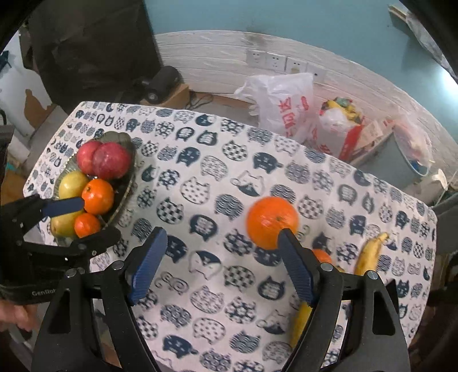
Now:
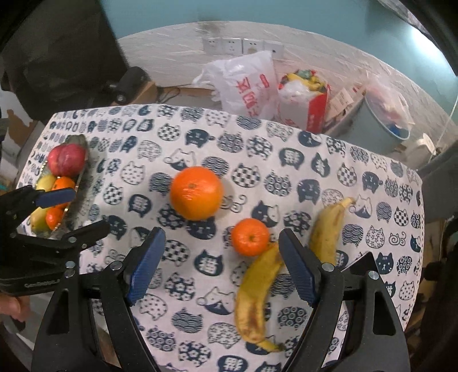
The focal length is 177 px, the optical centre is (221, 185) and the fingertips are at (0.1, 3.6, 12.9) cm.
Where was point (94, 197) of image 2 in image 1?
[141, 210]
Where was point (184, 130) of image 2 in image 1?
[251, 151]
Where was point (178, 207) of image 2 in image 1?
[255, 235]
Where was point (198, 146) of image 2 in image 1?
[267, 171]
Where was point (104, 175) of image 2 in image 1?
[155, 186]
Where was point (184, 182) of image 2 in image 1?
[266, 213]
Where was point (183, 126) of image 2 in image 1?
[251, 147]
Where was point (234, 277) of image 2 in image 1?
[292, 300]
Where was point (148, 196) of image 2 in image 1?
[214, 218]
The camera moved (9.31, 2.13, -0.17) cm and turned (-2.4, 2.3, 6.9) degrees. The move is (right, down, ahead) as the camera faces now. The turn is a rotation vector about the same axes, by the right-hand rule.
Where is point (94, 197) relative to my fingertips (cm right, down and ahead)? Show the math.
Same point in image 1: (141, 210)
Lens distortion: too large to triangulate
Depth ≈ 25.2 cm
Right of the camera ≈ -22.4 cm
Down from the camera ≈ 2.2 cm
Offset = (right, down, depth) − fingertips = (-22.4, 2.2, 25.2) − (0.1, 3.6, 12.9) = (-22.5, -1.4, 12.3) cm
Between the fingers? no
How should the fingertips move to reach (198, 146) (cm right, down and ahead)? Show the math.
Same point in image 1: (267, 171)
Lens distortion: small
Without the rotation = (267, 171) rotated by (2.4, -2.3, -6.9) degrees = (257, 159)
Disparity in x = 257 − 198 = 59 px
Pixels from centre = 257 − 221 = 36 px
Depth = (focal length × move right − pixels from centre × move ahead) / disparity = (177 × 9.31 − 36 × (-0.17)) / 59 = (1647.87 − (-6.12)) / 59 = 1653.99 / 59 = 28.0 cm
Right of the camera = (x − centre x) × depth / focal length = (198 − 221) × 28.0 / 177 = -3.6 cm
Down from the camera = (y − centre y) × depth / focal length = (146 − 185) × 28.0 / 177 = -6.2 cm
Offset = (right, down, depth) − fingertips = (-3.6, -6.2, 28.0) − (0.1, 3.6, 12.9) = (-3.7, -9.8, 15.1) cm
Between the fingers? no
